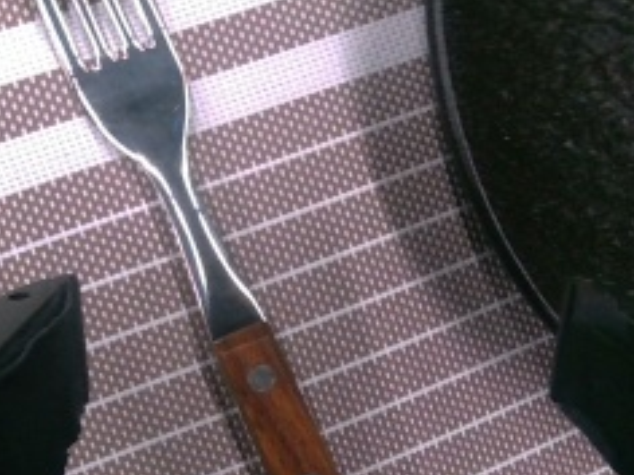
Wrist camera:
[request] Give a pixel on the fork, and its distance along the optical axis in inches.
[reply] (202, 261), 5.1 inches
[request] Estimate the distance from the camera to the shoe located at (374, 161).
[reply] The camera can't see the shoe from here.
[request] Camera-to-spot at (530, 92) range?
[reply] Roughly 5.3 inches.
